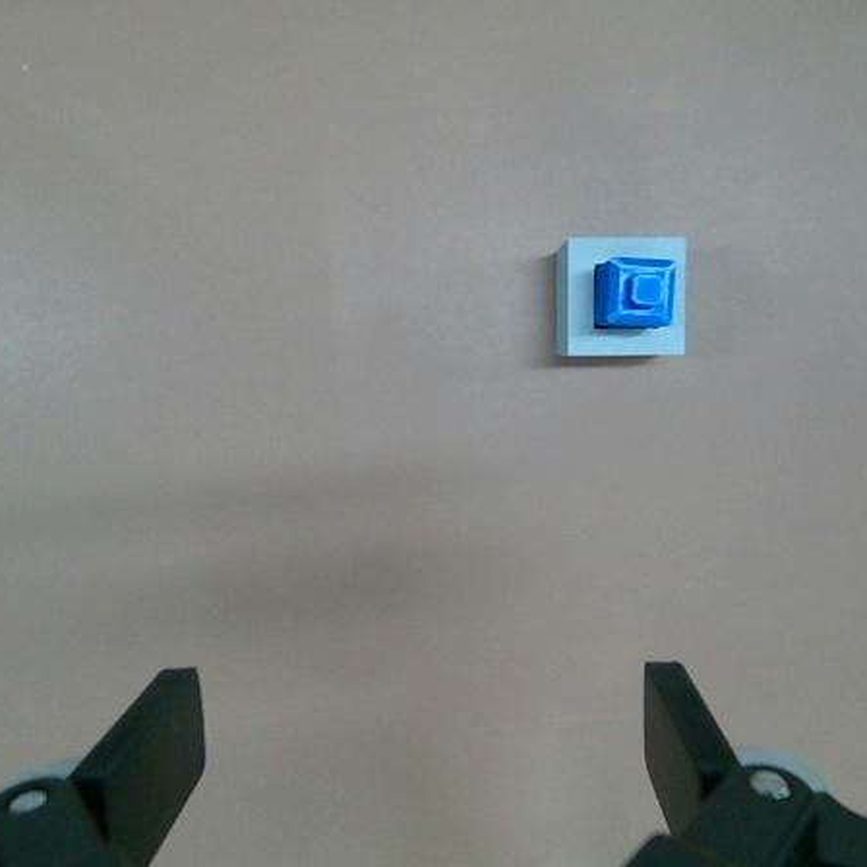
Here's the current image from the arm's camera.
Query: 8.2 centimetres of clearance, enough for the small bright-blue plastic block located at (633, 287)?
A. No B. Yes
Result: B.
